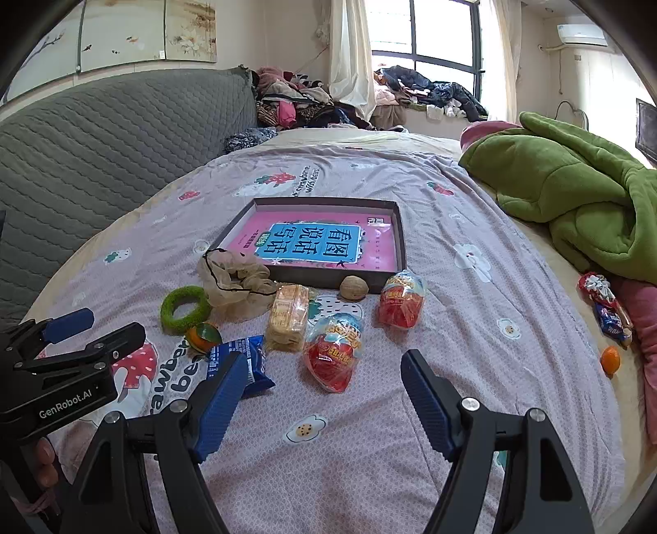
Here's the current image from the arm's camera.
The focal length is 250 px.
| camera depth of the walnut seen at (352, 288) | 0.302 meters. |
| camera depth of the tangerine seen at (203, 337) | 0.249 meters. |
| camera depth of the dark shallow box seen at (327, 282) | 0.329 meters. |
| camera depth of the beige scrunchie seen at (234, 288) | 0.286 meters. |
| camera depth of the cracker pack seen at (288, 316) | 0.255 meters. |
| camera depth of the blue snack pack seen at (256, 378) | 0.205 meters. |
